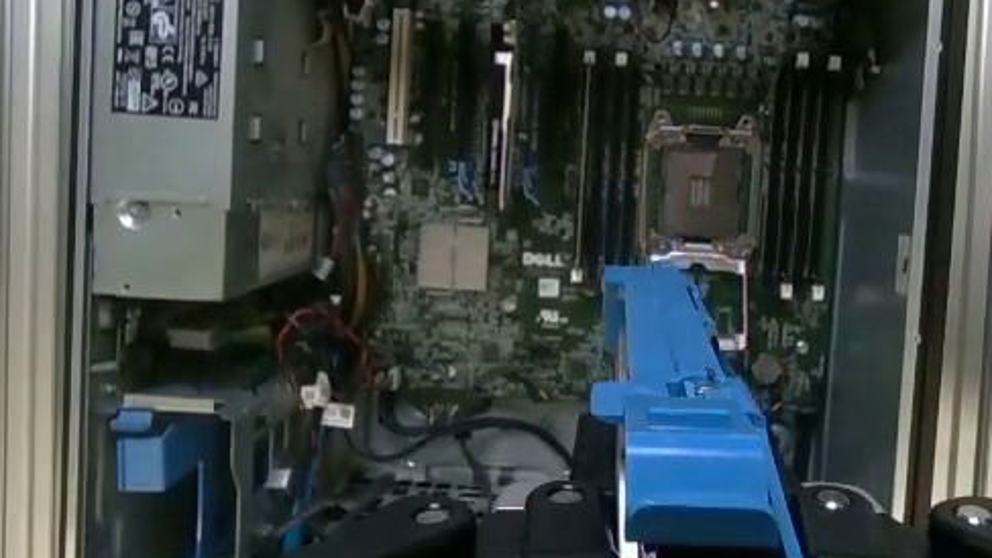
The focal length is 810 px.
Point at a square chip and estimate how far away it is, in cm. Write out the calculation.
Location: (701, 176)
Opposite edges: (698, 239), (704, 147)
Apparent size = √((704 − 698)² + (239 − 147)²) = 92 px
Physical size ≈ 6.0 cm
Distance from the camera = focal length × physical size / apparent size = 810 × 6.0 / 92 = 52.8 cm
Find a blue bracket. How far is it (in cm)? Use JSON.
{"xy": [701, 481], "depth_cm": 11.0}
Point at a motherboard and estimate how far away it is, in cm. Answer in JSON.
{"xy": [561, 125], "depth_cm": 52.6}
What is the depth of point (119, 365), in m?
0.400
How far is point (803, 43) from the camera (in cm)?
52.5
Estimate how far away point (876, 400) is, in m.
0.432
